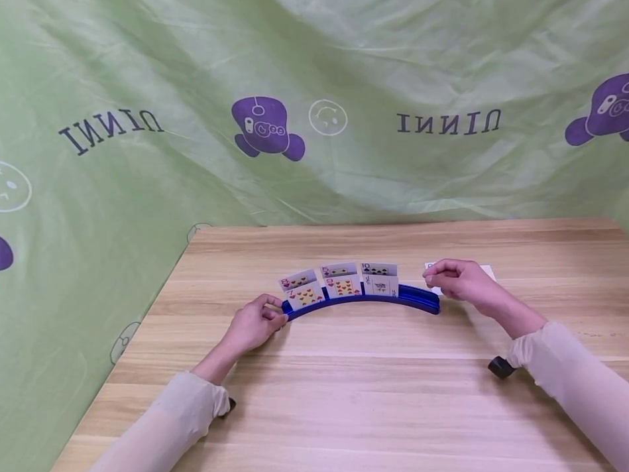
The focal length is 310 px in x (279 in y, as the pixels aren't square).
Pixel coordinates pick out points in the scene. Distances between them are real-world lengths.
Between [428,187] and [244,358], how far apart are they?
518 millimetres

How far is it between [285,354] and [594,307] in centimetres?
55.7

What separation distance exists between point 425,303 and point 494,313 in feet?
0.455

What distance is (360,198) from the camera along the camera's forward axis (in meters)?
0.675

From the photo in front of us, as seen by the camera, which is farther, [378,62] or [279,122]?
[279,122]

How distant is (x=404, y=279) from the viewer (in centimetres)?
59.2

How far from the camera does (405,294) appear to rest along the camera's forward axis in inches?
22.08

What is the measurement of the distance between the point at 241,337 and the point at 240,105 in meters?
0.428

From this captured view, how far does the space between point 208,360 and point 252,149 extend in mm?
422

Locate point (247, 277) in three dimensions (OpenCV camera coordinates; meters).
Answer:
(-0.144, 0.101, 0.700)

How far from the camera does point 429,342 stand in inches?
20.12

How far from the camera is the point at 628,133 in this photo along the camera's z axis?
0.486m

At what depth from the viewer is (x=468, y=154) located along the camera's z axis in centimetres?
55.9

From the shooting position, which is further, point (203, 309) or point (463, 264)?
point (203, 309)

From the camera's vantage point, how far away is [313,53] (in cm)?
48.3

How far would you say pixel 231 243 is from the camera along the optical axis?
795 millimetres

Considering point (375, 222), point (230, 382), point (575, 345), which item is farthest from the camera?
point (375, 222)

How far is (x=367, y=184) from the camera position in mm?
653

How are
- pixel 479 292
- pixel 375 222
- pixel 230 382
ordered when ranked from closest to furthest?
1. pixel 479 292
2. pixel 230 382
3. pixel 375 222

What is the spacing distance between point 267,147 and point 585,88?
1.836 feet

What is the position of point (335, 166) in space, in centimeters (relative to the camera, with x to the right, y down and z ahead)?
(4.5, -15.8, 63.5)

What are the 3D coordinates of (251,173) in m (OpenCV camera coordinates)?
(-0.133, -0.150, 0.690)
